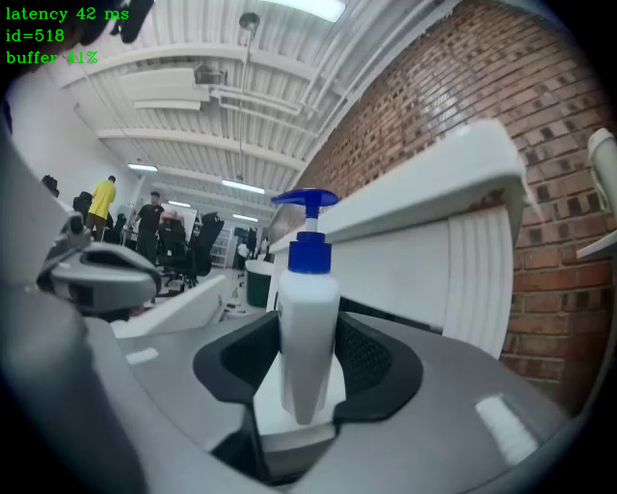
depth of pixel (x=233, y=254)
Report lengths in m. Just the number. 3.96
